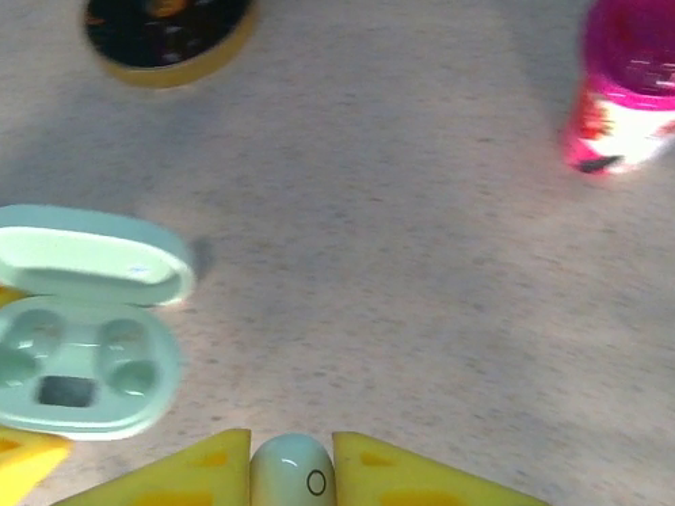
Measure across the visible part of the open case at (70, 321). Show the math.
Actual size ~ 5.9 cm
Endpoints: (55, 432), (86, 211)
Apparent size = sqrt((86 - 55)**2 + (432 - 211)**2) = 223 px
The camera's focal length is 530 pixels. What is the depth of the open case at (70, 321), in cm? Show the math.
Depth = focal length * actual size / apparent size = 530 * 5.9 / 223 = 14.0 cm
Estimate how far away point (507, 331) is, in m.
0.331
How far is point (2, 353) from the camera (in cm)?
14.8
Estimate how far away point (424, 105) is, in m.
0.405
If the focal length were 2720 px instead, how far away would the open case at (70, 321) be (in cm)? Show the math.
Depth = focal length * actual size / apparent size = 2720 * 5.9 / 223 = 72.0 cm
